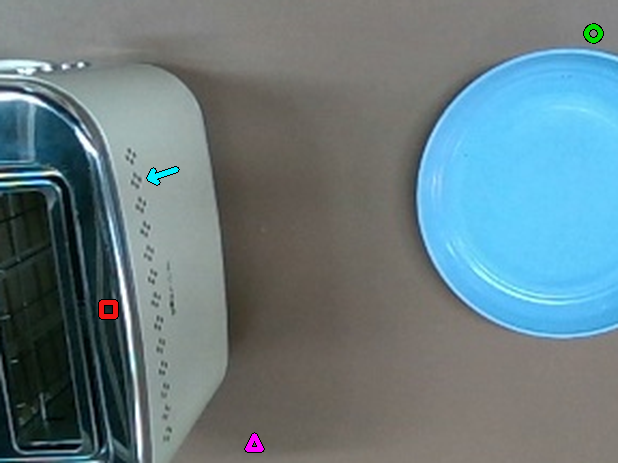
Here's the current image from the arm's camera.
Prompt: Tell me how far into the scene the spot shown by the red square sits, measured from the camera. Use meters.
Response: about 0.439 metres

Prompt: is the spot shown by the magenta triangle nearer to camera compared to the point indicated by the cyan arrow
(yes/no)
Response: no

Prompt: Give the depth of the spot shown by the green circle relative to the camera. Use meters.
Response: about 0.534 metres

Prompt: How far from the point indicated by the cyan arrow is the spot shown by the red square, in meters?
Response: about 0.076 metres

